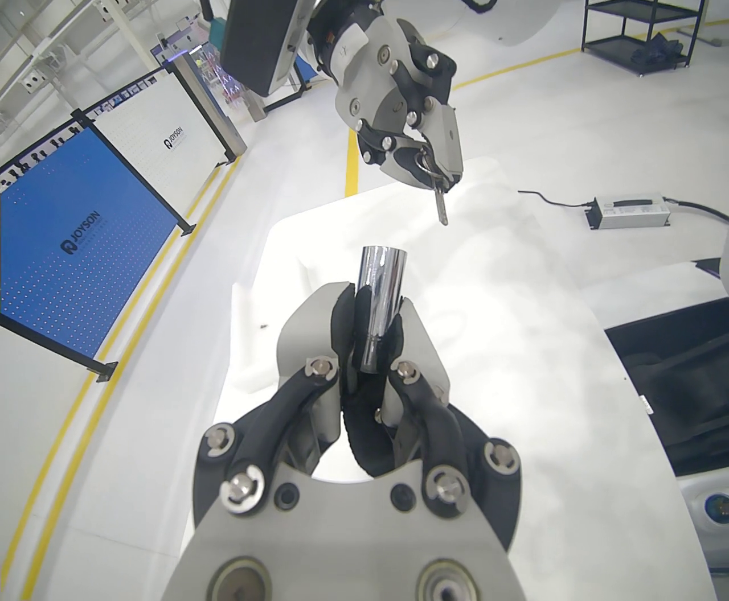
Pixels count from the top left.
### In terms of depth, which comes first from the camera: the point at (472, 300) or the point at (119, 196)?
the point at (472, 300)

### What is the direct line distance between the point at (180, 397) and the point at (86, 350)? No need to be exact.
90 centimeters

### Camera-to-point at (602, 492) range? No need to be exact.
25 centimeters

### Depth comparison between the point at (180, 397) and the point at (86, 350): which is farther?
the point at (86, 350)

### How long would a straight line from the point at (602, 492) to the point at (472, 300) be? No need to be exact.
27 centimeters

